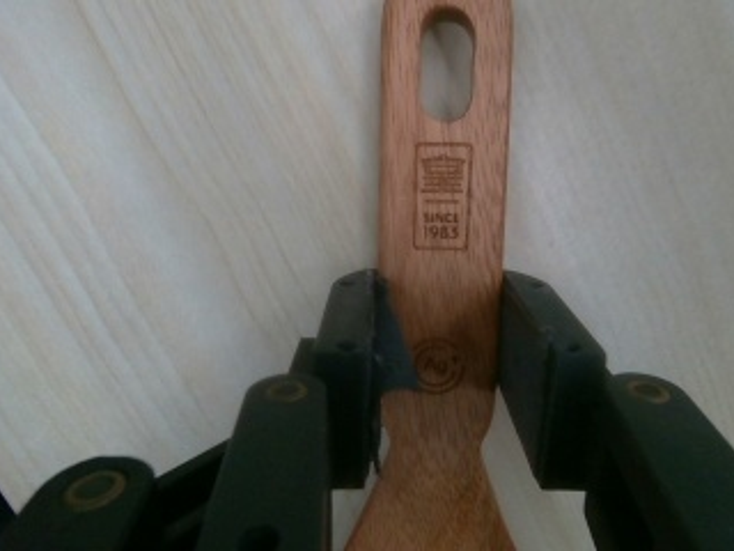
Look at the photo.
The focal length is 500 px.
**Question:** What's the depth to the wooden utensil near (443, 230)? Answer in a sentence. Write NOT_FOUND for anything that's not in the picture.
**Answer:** The wooden utensil near (443, 230) is at a depth of 8.7cm.

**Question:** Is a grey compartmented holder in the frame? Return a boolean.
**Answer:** False

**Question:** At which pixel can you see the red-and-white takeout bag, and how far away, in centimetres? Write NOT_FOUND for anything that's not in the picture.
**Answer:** NOT_FOUND

